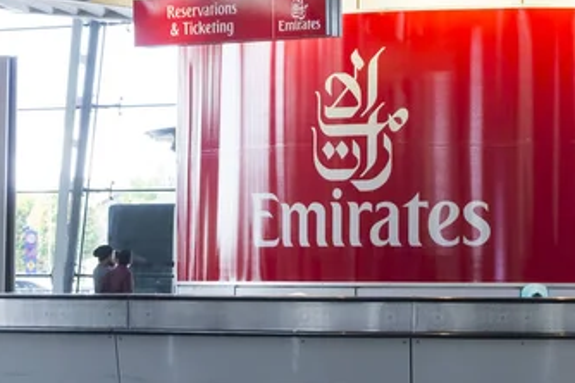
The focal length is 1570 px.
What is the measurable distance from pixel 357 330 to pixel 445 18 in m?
4.61

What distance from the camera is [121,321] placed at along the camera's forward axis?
10419 millimetres

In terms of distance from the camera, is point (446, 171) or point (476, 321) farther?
point (446, 171)

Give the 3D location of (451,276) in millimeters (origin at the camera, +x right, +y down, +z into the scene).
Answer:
(1410, 731, 13488)

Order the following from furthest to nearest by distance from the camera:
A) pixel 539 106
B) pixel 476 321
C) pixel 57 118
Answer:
pixel 57 118, pixel 539 106, pixel 476 321

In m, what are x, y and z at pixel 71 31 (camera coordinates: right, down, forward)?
(-3.42, -2.52, 25.02)

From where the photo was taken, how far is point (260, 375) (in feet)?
33.0

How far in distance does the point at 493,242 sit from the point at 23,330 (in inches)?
177

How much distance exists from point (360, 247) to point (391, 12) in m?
2.09

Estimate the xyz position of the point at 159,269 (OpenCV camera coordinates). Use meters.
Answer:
(-1.87, 1.15, 23.12)

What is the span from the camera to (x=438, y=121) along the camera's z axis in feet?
44.6

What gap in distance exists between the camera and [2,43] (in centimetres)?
2585

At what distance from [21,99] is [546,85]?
562 inches

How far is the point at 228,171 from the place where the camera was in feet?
47.5

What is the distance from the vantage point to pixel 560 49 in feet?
44.3

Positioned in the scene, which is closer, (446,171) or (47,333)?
(47,333)

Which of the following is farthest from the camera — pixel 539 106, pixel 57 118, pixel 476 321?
pixel 57 118

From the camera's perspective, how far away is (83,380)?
10.5 meters

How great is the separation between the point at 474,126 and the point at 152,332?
4358mm

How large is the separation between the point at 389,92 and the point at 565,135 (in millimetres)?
1566

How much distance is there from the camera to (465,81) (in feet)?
44.5

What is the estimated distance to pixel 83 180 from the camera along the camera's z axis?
82.4 ft
